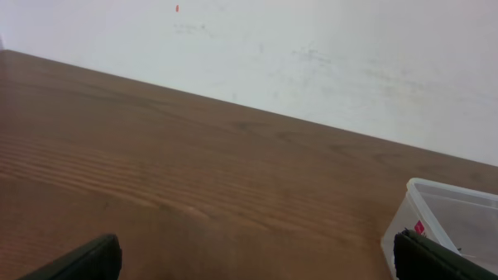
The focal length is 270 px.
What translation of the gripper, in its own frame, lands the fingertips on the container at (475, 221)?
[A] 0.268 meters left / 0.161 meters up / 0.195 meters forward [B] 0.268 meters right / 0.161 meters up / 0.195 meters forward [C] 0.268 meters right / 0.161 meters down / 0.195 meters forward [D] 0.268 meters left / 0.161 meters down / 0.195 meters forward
[C]

